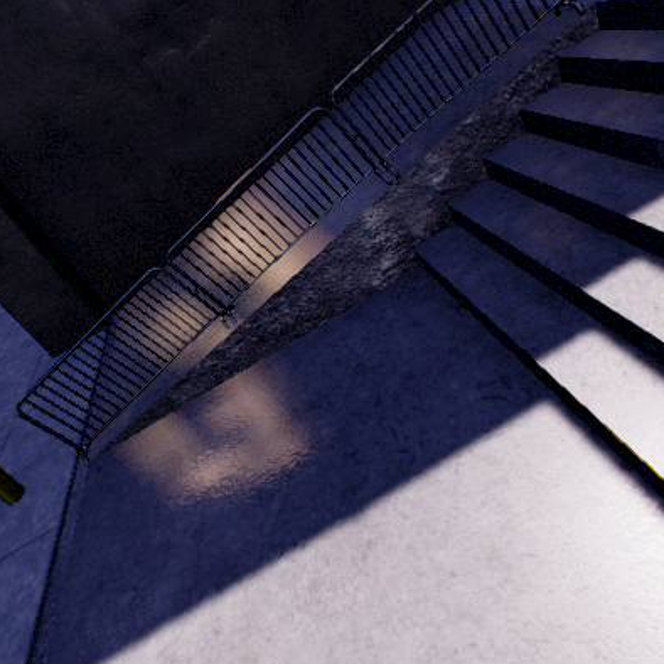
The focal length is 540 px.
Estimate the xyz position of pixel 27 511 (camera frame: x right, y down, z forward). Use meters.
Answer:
(-3.01, 1.74, 5.51)

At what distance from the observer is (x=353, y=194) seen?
18.2ft

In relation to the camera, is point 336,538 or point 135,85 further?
point 135,85

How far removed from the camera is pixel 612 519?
302cm

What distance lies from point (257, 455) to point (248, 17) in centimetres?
590

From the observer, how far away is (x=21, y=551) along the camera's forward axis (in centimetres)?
508

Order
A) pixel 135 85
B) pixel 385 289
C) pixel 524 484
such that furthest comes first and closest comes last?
1. pixel 135 85
2. pixel 385 289
3. pixel 524 484

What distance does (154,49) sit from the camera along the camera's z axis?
6.91m

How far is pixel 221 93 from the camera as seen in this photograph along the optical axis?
740 centimetres

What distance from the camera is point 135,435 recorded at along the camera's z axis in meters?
5.70

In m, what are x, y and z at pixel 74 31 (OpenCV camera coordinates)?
(-3.38, -3.96, 6.57)

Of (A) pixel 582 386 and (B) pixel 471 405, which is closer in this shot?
(A) pixel 582 386

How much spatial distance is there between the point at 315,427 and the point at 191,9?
5.86m

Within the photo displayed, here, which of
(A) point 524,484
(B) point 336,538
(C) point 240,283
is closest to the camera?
(A) point 524,484

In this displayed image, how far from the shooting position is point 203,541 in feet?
13.9

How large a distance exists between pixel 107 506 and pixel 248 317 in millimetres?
2118

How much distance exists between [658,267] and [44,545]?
17.7ft

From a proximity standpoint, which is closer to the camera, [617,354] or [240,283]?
[617,354]

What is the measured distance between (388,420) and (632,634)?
197 cm

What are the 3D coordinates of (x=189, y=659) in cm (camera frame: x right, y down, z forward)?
(-88, 199, 358)

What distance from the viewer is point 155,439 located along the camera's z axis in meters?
5.49

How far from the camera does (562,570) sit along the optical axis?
296 cm

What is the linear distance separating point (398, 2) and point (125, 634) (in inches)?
317
